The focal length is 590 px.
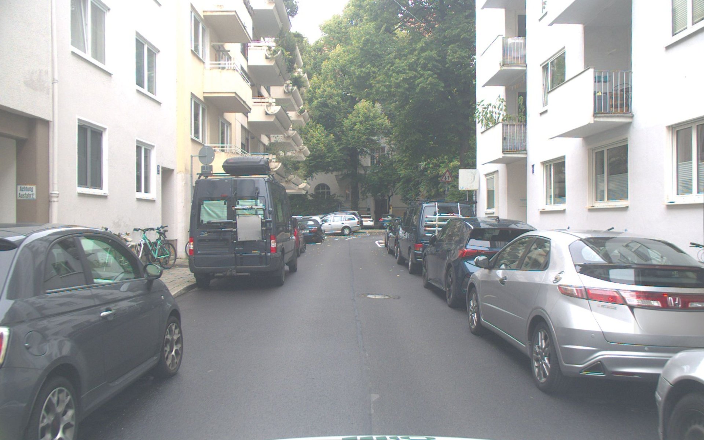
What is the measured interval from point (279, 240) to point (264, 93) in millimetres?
24619

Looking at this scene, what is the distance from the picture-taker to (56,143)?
11204mm

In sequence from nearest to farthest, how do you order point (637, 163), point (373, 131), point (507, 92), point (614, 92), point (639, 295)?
1. point (639, 295)
2. point (637, 163)
3. point (614, 92)
4. point (507, 92)
5. point (373, 131)

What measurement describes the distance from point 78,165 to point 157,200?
186 inches

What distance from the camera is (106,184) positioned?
13775 millimetres

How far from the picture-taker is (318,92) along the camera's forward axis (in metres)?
57.8

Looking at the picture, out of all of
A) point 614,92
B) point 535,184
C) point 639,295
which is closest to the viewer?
point 639,295

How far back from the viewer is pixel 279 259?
12.7 m

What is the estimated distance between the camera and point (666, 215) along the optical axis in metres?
10.8

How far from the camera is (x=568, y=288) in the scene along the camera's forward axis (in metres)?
5.35

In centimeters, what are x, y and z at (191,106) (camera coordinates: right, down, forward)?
(-557, -350, 1979)

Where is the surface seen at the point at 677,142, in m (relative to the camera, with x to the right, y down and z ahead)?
(5.76, -1.26, 10.68)

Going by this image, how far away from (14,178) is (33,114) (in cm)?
126

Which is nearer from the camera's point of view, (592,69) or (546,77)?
(592,69)

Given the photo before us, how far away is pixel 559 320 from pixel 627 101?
8.37 metres

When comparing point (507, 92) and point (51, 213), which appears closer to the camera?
point (51, 213)

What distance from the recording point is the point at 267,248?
41.5 ft

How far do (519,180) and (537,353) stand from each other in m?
15.7

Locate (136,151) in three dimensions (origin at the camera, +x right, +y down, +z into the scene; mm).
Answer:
(-5802, -1614, 15555)

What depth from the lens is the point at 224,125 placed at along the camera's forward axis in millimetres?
25860

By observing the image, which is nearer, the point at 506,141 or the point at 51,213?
the point at 51,213

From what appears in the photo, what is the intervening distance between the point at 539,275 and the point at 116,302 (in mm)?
4008

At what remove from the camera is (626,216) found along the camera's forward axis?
12310 millimetres
